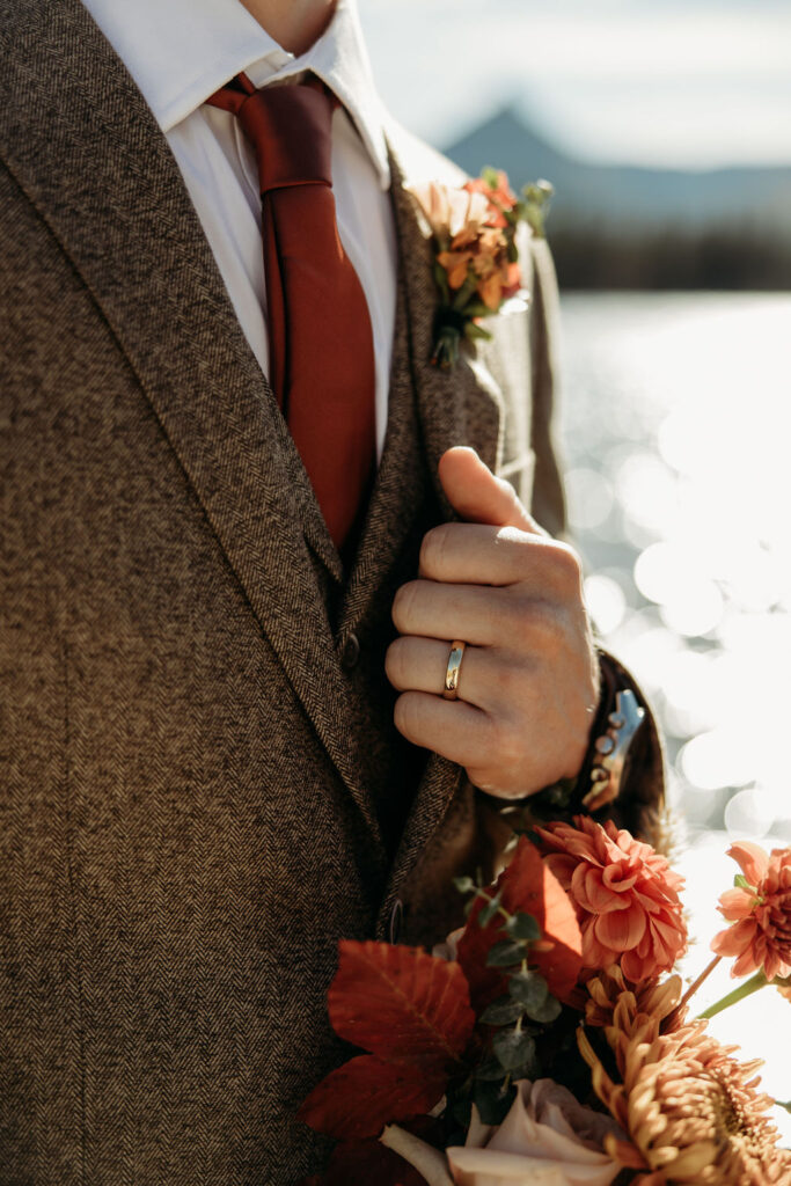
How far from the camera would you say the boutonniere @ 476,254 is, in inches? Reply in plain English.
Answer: The boutonniere @ 476,254 sits 30.5 in from the camera.
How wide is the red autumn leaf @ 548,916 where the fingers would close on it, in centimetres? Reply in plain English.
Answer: The red autumn leaf @ 548,916 measures 4.8 cm across.
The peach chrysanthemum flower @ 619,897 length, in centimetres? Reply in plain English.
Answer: Tip to tip, the peach chrysanthemum flower @ 619,897 measures about 7.6 cm.
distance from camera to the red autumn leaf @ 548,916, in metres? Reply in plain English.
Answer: The z-distance from the camera to the red autumn leaf @ 548,916 is 0.583 m.
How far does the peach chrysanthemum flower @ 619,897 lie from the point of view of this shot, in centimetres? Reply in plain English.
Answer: Measured from the camera, the peach chrysanthemum flower @ 619,897 is 60.1 cm away.
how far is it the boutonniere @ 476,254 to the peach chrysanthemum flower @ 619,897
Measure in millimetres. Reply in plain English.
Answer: The distance of the boutonniere @ 476,254 from the peach chrysanthemum flower @ 619,897 is about 361 mm.
